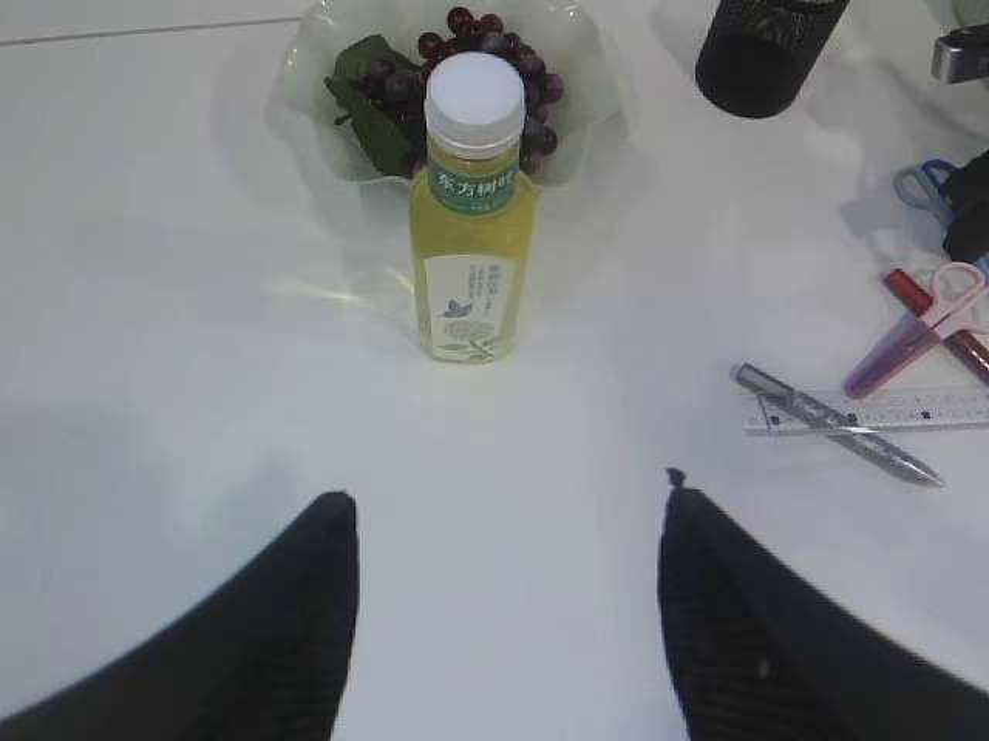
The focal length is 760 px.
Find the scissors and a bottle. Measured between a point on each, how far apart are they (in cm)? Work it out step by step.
Scissors: pixel (952, 315), depth ≈ 48.6 cm
Bottle: pixel (472, 196), depth ≈ 33.2 cm
Offset in the image plane ≈ 30.4 cm
Depth offset = 48.6 - 33.2 = 15.4 cm
Straight-line distance = √(offset in the image plane² + depth offset²) = √(30.4² + 15.4²) = 34.1 cm
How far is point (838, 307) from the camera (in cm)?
50.6
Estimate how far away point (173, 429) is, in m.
0.45
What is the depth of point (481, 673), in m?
0.40
